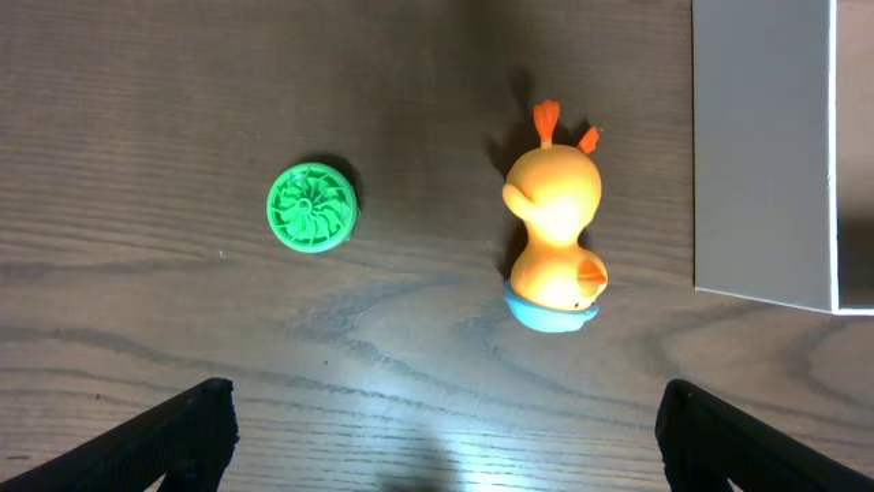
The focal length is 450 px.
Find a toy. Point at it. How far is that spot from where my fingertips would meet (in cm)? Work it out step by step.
Where the fingertips would meet: at (436, 404), depth ≈ 9.5 cm
Toy: at (556, 282), depth ≈ 23.2 cm
Ahead = object depth - fingertip depth = 23.2 - 9.5 = 13.7 cm
Right of the fingertips ≈ 6.1 cm
Down from the fingertips ≈ -1.5 cm
Total distance = sqrt(ahead^2 + right^2 + down^2) = sqrt(13.7^2 + 6.1^2 + (-1.5)^2) = 15.1 cm
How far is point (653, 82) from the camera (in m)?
0.282
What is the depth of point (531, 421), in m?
0.282
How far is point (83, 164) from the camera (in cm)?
27.9
